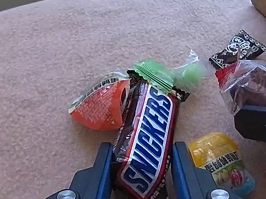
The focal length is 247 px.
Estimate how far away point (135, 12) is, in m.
0.205
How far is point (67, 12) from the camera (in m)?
0.192
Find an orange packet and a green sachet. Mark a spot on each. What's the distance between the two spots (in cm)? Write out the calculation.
Orange packet: pixel (99, 106), depth ≈ 12.9 cm
Green sachet: pixel (153, 76), depth ≈ 13.3 cm
Difference across the image ≈ 3.3 cm
Depth difference = 13.3 - 12.9 = 0.4 cm
Total distance = √(difference across the image² + depth difference²) = √(3.3² + 0.4²) = 3.3 cm
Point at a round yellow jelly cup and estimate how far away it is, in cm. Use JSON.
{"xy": [221, 162], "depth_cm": 12.0}
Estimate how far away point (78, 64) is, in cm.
16.4
